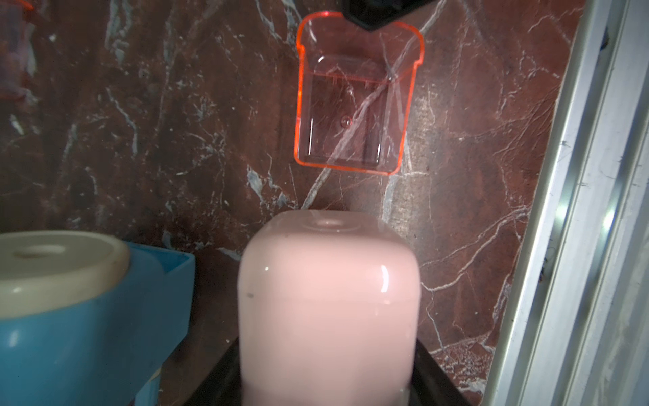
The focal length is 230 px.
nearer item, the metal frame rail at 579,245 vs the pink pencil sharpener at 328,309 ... the pink pencil sharpener
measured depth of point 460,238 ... 142mm
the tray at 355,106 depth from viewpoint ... 132mm
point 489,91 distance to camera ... 133mm
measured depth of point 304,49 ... 122mm
